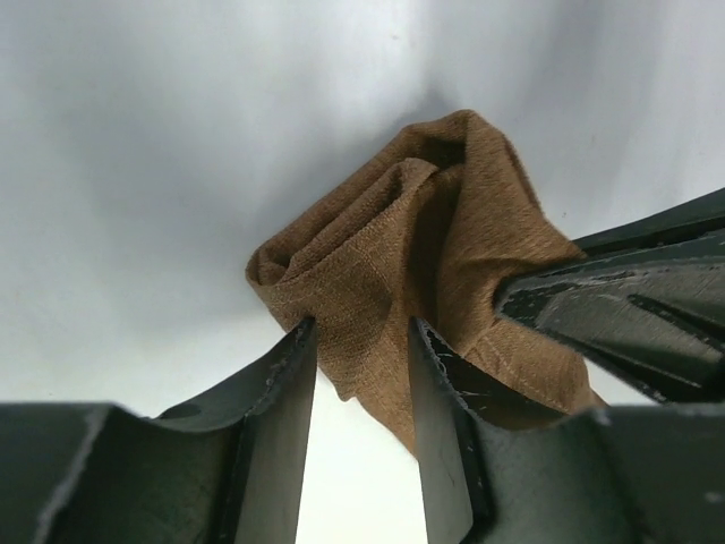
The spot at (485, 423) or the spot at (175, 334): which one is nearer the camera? The spot at (485, 423).
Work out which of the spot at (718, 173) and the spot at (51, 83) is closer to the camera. The spot at (51, 83).
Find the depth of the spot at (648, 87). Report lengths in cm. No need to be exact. 19 cm.
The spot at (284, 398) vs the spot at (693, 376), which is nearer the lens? The spot at (284, 398).
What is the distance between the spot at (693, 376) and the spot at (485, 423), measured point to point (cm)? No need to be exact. 9 cm.
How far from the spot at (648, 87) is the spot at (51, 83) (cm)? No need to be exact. 22 cm.
